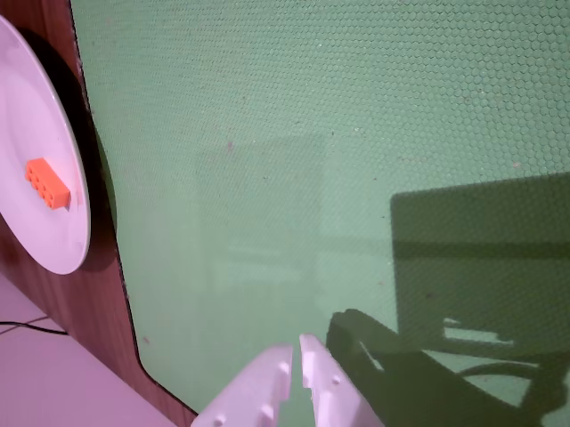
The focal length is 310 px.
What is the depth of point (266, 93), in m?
0.11
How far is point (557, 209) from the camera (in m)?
0.07
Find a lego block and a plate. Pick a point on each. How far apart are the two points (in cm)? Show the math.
Lego block: at (52, 190), depth ≈ 22.3 cm
Plate: at (36, 131), depth ≈ 23.0 cm
Offset in the image plane ≈ 4.8 cm
Depth offset = 23.0 − 22.3 = 0.7 cm
Distance = √(offset in the image plane² + depth offset²) = √(4.8² + 0.7²) = 4.9 cm
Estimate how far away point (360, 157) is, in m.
0.10
